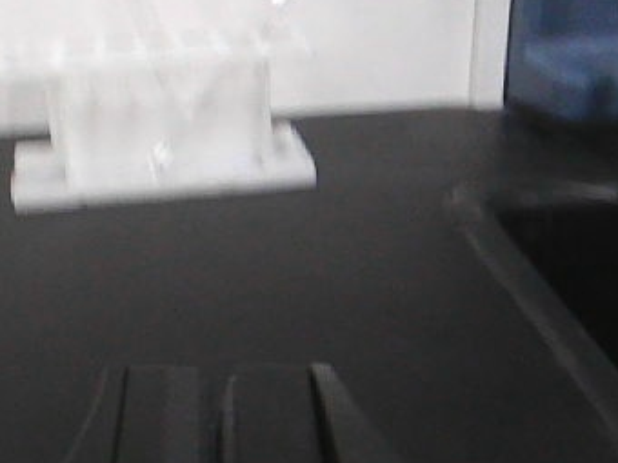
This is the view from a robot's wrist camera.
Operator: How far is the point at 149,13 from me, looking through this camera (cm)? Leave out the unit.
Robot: 74.9
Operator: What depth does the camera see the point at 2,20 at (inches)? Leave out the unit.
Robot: 28.7
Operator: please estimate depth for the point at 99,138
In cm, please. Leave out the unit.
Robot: 64.6
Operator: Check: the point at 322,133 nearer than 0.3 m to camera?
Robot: No.
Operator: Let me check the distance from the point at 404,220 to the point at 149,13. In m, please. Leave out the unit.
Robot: 0.301
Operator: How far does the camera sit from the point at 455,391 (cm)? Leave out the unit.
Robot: 43.9
